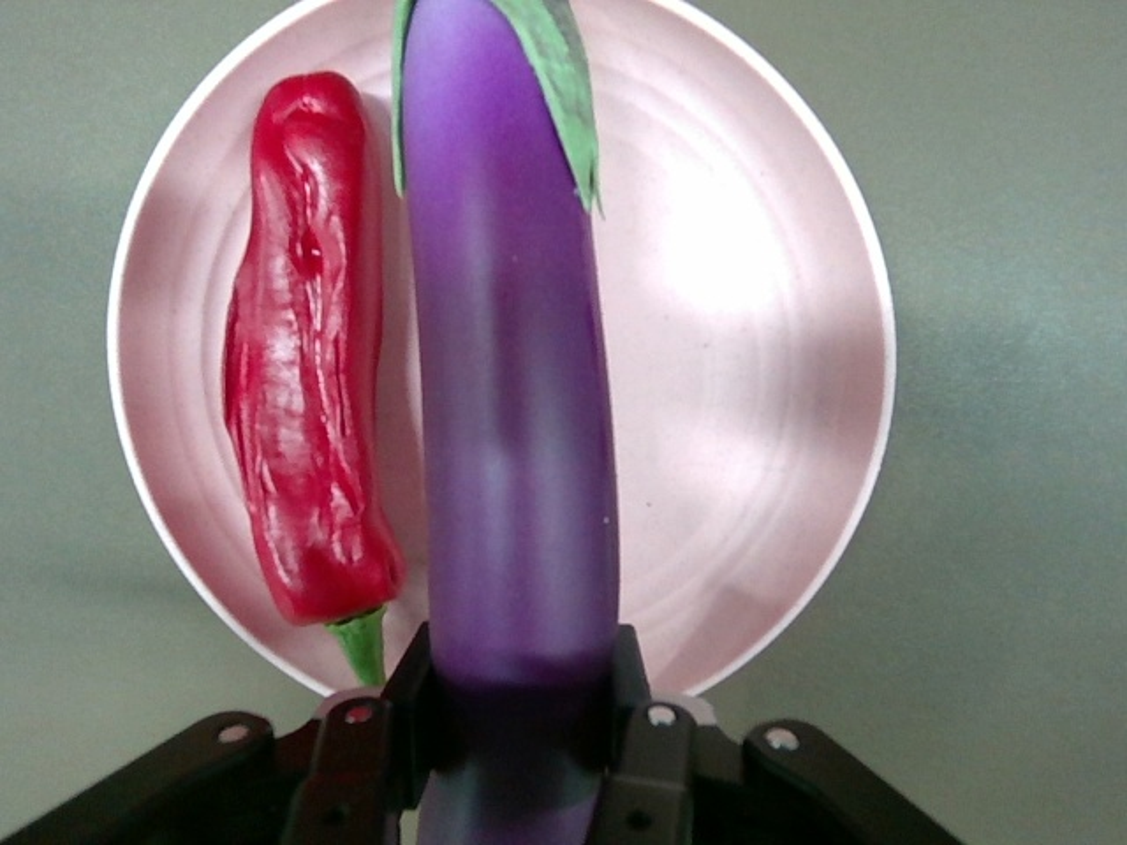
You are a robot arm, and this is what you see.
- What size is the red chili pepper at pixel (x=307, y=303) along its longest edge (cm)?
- Roughly 13.1cm
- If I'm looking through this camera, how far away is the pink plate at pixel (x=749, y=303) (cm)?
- Roughly 18.4cm
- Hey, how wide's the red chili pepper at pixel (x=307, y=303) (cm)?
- Roughly 3.6cm
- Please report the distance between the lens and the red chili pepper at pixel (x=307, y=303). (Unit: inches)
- Roughly 6.4in
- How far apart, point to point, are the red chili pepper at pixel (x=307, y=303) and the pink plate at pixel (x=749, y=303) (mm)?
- Roughly 113mm
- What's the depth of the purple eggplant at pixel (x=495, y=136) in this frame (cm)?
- Roughly 10.5cm
